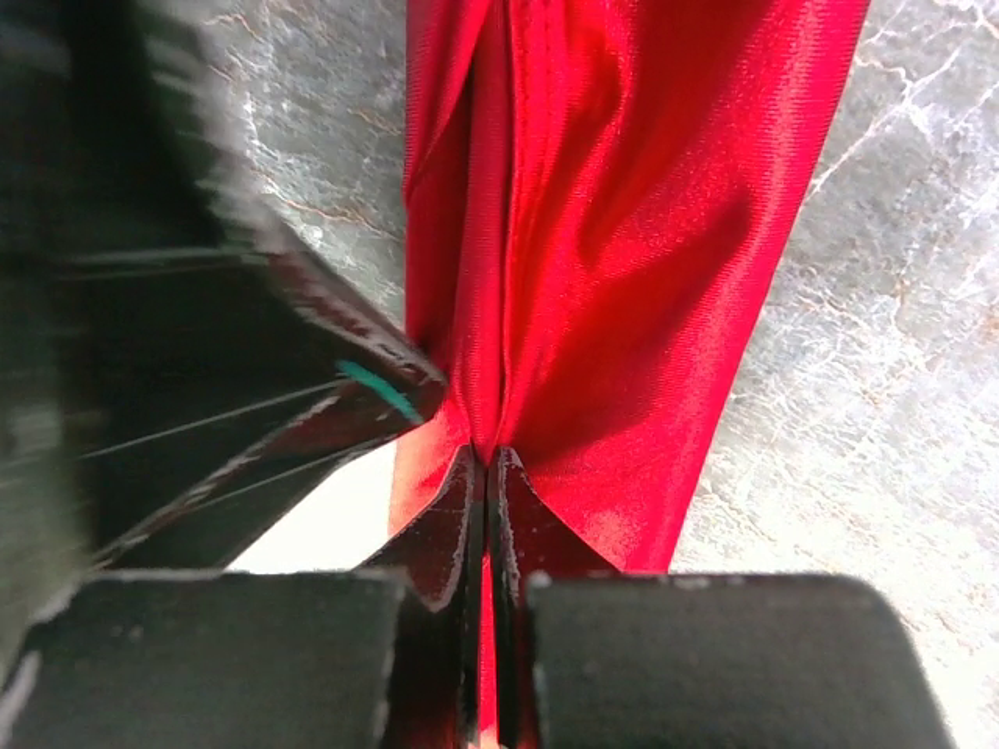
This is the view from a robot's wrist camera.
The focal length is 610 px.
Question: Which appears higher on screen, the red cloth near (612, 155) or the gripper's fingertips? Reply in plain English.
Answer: In the camera image, the red cloth near (612, 155) appears higher than the gripper's fingertips.

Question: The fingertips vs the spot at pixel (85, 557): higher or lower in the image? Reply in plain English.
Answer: The fingertips are higher in the image.

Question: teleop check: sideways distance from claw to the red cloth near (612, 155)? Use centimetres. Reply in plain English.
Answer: The TCP must translate sideways to align with the red cloth near (612, 155), by 2.6 centimetres to the right.

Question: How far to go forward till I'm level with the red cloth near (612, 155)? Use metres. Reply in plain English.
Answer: Along the gripper's pointing direction, the red cloth near (612, 155) lies ahead of the fingertips by 0.036 metres.

